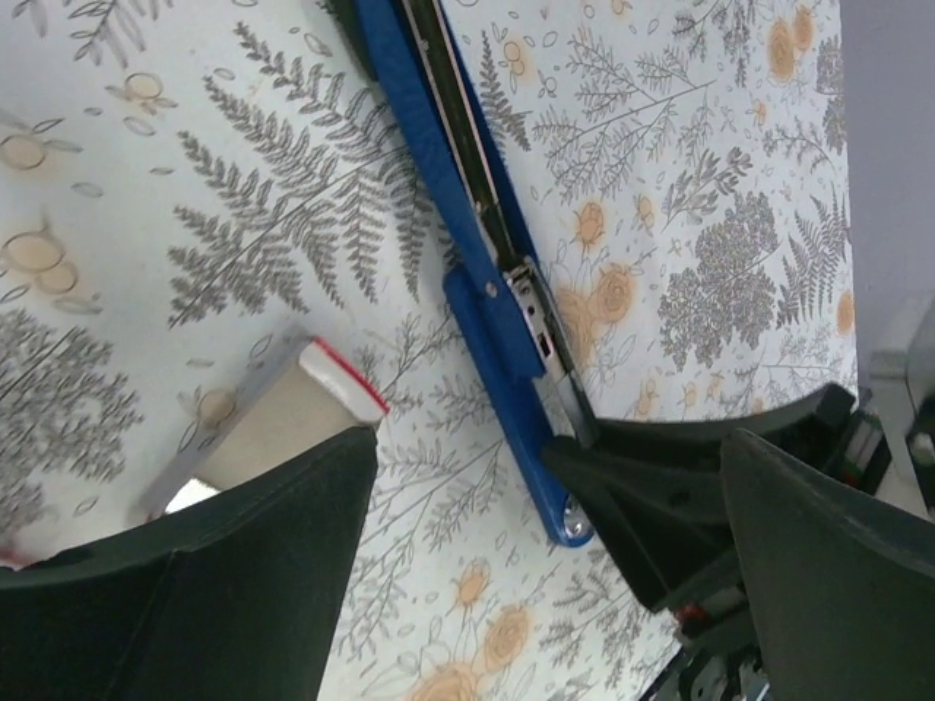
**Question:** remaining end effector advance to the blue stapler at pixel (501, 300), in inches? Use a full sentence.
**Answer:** The blue stapler at pixel (501, 300) lies ahead of the gripper tips, along the gripper axis, by 3.3 in.

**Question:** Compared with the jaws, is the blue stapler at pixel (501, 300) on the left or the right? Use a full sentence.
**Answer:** Relative to the gripper, the blue stapler at pixel (501, 300) is on the left.

